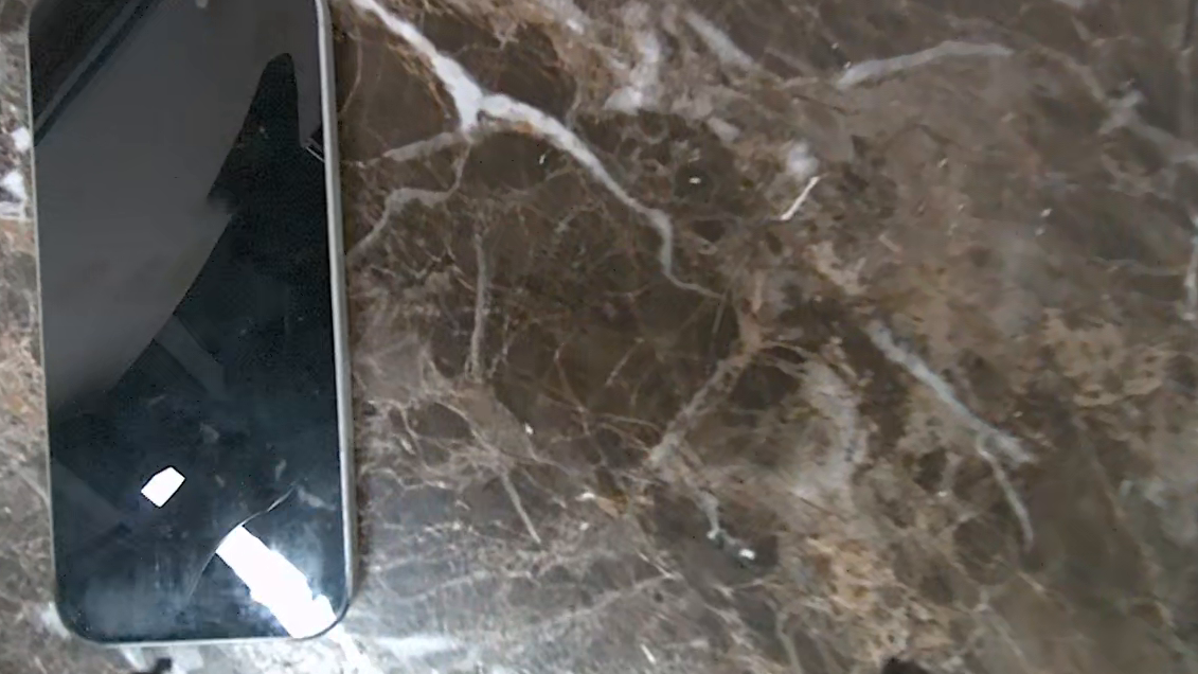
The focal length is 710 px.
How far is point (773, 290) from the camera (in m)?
0.170
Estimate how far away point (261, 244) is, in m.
0.166
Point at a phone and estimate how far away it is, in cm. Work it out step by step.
Location: (181, 66)
Endpoints: (41, 312), (345, 297)
Size in the image = √((345 - 41)² + (312 - 297)²) = 304 px
True size ≈ 7.3 cm
Distance = focal length · true size / size in the image = 710 · 7.3 / 304 = 17.0 cm
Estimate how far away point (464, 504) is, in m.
0.172
